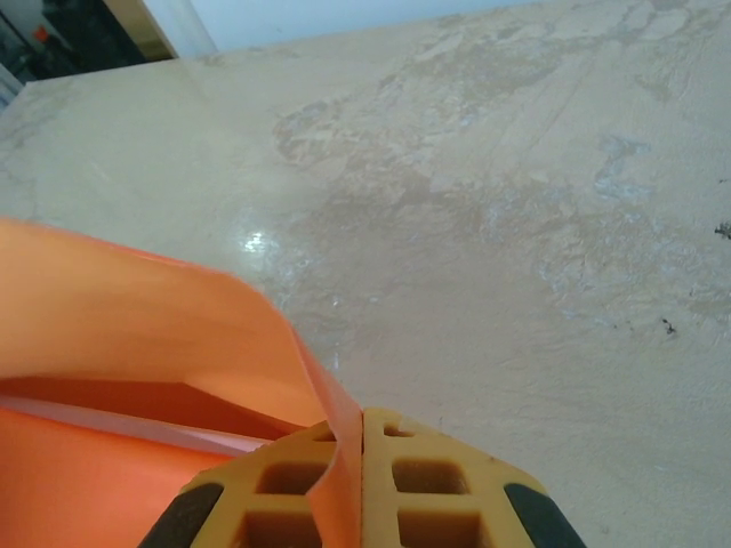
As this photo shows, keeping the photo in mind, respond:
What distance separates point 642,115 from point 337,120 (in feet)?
0.775

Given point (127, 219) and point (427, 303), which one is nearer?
point (427, 303)

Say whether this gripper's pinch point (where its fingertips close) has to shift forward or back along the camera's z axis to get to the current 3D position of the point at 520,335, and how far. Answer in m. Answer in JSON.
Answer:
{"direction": "forward", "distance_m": 0.159}

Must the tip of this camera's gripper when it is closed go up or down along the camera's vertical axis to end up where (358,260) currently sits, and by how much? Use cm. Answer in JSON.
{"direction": "up", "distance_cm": 4.1}

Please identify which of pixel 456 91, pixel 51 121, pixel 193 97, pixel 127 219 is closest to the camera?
pixel 456 91

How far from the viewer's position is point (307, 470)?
0.236 feet

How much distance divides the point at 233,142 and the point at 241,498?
40.9 cm

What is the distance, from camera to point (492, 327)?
0.851ft

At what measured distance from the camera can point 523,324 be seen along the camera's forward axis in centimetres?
25.5

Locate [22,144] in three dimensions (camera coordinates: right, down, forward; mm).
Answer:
(-414, -154, 543)

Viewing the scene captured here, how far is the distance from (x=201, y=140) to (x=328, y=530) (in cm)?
44.5

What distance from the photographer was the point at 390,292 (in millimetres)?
290

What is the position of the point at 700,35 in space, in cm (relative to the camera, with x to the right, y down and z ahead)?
(25.4, -17.7, 33.6)

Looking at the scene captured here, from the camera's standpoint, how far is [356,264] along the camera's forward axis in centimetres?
31.0

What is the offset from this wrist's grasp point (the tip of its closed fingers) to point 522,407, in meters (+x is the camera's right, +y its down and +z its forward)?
(0.082, 0.036, 0.138)

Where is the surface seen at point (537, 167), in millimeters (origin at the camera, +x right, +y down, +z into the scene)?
(121, -72, 312)

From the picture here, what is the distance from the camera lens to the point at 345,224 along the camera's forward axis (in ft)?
1.089

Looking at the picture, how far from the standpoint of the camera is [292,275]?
31.9 centimetres

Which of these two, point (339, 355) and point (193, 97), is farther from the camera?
point (193, 97)

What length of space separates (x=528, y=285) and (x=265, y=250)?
0.188 meters

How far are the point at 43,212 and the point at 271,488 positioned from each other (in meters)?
0.496

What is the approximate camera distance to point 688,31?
342 millimetres

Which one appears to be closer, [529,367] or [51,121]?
[529,367]

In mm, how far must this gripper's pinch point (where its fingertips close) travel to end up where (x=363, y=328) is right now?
188

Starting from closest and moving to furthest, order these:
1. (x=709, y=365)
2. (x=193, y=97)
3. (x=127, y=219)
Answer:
(x=709, y=365), (x=127, y=219), (x=193, y=97)

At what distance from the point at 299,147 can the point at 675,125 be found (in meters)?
0.282

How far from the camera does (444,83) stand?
0.386 metres
